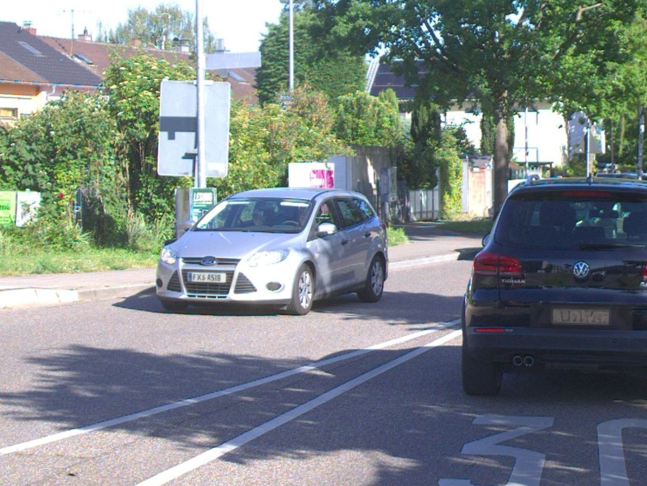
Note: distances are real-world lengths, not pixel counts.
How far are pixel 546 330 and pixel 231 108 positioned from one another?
21.1 meters

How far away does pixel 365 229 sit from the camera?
24.5 m

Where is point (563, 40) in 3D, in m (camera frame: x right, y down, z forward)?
(6.86, -5.74, 57.91)

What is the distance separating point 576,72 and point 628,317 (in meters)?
45.9

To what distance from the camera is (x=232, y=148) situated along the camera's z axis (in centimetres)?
3472

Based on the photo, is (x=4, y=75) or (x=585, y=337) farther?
(x=4, y=75)

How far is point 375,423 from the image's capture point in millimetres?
13117

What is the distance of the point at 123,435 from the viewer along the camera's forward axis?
12.3 metres

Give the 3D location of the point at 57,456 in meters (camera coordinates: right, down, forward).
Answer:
(-1.47, 1.17, 11.26)

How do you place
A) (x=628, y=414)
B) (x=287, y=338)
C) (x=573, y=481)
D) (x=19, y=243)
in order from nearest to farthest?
(x=573, y=481), (x=628, y=414), (x=287, y=338), (x=19, y=243)

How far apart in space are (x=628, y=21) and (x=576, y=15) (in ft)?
9.17

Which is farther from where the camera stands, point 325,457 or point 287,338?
point 287,338

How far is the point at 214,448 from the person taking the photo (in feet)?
38.4

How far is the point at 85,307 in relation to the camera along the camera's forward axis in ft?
77.2

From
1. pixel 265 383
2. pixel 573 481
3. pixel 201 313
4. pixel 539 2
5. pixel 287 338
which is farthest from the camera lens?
pixel 539 2

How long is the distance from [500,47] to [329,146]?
13.6 meters

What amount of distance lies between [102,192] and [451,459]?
25286 millimetres

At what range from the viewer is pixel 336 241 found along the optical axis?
2384cm

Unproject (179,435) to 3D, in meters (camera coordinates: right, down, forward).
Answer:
(-0.87, 1.15, 12.29)

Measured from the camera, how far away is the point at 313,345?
62.4ft

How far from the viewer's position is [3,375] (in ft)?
51.4

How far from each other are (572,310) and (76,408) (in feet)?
11.4
